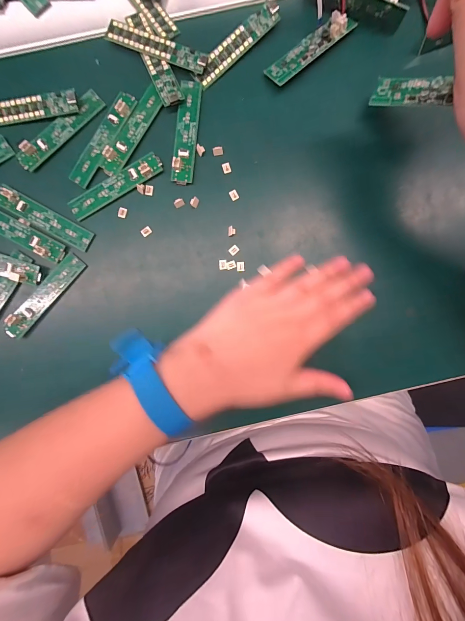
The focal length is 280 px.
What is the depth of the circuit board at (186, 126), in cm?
22.7
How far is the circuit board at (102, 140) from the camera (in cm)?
22.4
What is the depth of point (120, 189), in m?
0.22
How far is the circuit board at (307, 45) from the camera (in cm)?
22.4
